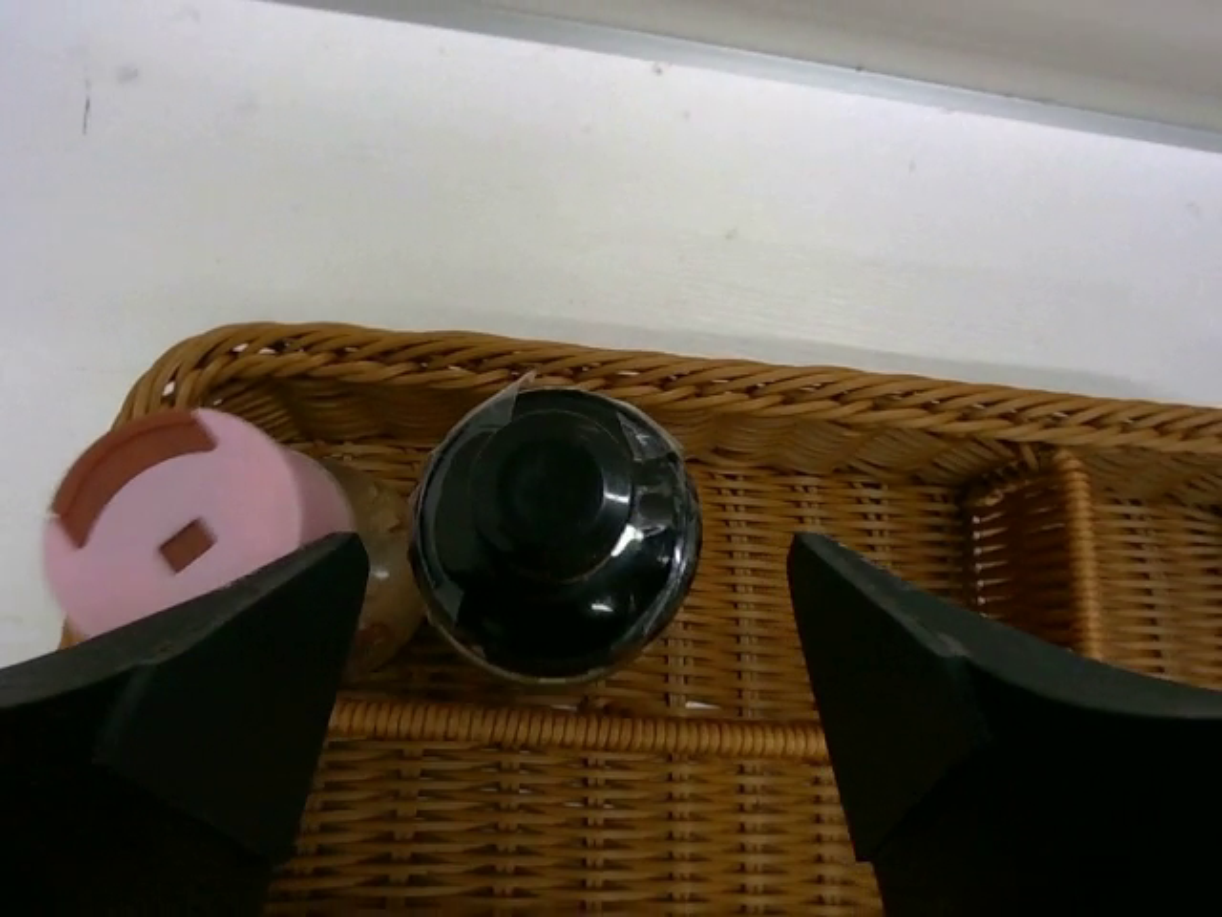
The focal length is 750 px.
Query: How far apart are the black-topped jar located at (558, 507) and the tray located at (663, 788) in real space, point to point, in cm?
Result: about 14.0 cm
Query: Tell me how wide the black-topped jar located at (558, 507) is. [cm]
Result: about 5.6 cm
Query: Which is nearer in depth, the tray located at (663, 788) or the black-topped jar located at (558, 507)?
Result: the black-topped jar
